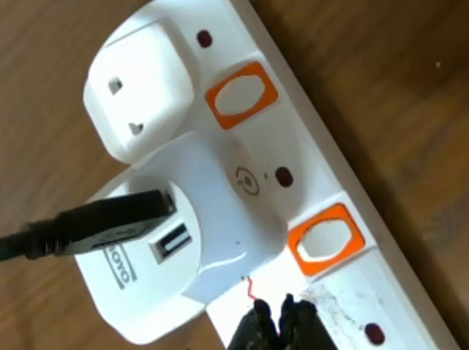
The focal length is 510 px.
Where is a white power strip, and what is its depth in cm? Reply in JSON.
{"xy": [213, 85], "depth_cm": 17.0}
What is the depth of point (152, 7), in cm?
18.1
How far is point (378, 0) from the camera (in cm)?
16.7
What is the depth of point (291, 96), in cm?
16.8
